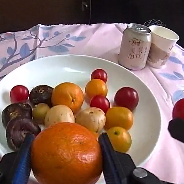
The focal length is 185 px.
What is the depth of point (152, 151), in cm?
19.6
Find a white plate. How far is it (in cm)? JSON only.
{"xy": [69, 67], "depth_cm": 35.0}
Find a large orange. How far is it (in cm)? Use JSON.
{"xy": [66, 158], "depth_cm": 9.0}
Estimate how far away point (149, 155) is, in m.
0.191
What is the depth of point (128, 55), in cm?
36.7
